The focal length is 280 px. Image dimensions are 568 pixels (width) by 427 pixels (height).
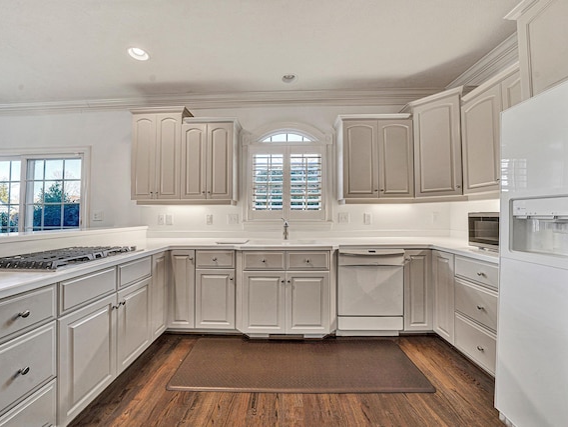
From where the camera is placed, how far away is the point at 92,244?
2282 millimetres

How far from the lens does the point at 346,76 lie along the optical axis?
113 inches

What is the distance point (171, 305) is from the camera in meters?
2.58

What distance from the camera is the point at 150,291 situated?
227 cm

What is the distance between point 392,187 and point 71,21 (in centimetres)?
306

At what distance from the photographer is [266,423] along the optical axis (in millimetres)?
1548

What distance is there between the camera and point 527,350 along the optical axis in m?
1.30

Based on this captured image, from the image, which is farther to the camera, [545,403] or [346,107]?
[346,107]

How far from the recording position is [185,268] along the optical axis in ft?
8.49

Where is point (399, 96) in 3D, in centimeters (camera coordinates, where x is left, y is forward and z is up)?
(-134, 319, 135)

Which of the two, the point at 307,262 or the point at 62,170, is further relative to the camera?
the point at 62,170

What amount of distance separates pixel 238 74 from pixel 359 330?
9.10ft

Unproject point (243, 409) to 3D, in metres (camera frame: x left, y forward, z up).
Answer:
(0.25, 1.66, -1.18)

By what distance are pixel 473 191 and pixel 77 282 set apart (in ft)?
9.83

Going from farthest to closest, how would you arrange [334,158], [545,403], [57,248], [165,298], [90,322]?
[334,158], [165,298], [57,248], [90,322], [545,403]

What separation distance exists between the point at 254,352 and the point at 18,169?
3687 mm

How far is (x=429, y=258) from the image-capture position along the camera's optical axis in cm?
260

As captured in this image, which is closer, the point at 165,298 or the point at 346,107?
the point at 165,298

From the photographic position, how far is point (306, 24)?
2084 millimetres

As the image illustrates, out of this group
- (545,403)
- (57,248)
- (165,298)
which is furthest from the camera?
(165,298)

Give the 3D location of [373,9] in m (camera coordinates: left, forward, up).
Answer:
(-0.63, 1.93, 1.42)

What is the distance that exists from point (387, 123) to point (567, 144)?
1.90 meters

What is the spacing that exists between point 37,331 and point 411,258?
269cm
